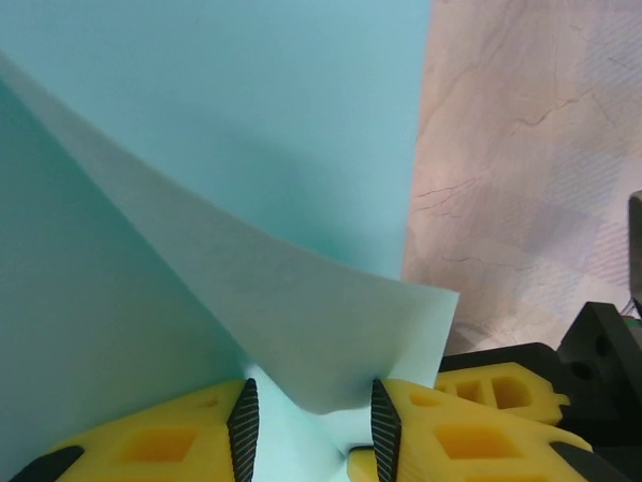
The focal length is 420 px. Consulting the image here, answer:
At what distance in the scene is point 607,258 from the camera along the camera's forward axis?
0.336 m

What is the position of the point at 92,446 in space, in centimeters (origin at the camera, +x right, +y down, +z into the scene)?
(-3.5, 3.1, 6.2)

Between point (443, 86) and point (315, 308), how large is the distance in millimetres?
65

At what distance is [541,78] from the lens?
144 mm

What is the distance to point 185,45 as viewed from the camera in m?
0.060

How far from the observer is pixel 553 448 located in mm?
62

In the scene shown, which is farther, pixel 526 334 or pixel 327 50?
pixel 526 334

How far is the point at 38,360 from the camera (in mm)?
60

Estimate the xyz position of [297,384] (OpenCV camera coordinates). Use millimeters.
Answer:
(-5, 33, 97)

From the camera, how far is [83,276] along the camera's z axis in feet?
0.200

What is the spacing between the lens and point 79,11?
5.0 cm

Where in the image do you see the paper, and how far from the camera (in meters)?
[219,122], 0.068 meters

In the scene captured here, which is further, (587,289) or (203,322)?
(587,289)

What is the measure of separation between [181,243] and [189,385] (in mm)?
32

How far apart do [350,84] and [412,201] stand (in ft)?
0.135

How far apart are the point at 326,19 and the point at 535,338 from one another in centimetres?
25.3

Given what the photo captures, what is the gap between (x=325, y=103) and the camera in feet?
0.269

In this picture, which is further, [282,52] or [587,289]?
[587,289]
